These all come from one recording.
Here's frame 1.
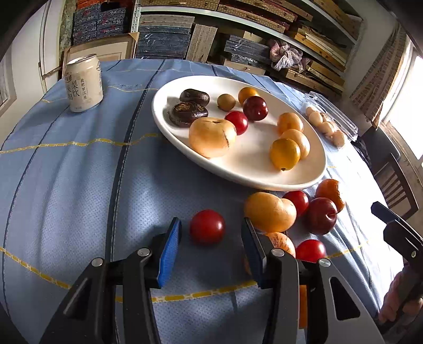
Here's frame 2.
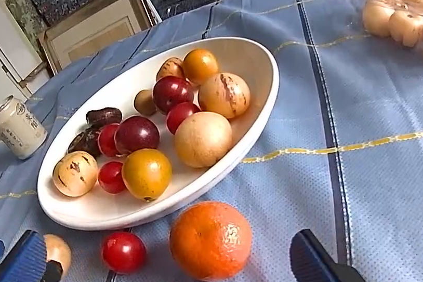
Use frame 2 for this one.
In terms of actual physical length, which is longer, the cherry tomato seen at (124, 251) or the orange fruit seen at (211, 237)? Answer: orange fruit
